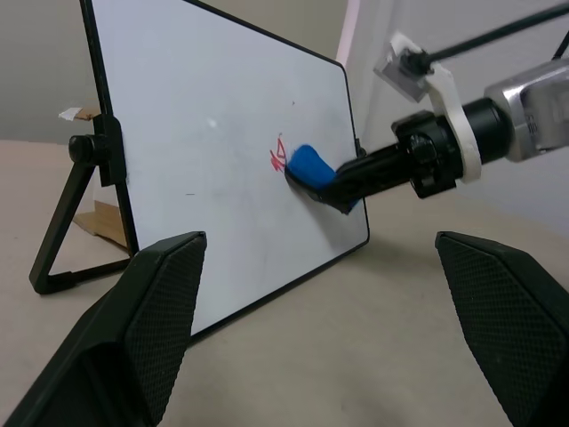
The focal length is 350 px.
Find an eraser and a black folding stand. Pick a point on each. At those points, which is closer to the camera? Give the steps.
Eraser: pixel (308, 167), depth ≈ 27.5 cm
Black folding stand: pixel (67, 200), depth ≈ 17.5 cm
Comparison: 17.5 < 27.5
Answer: black folding stand
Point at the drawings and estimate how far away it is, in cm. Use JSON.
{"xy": [277, 157], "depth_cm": 26.6}
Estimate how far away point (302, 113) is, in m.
0.298
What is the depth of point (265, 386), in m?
0.176
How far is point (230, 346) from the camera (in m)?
0.198
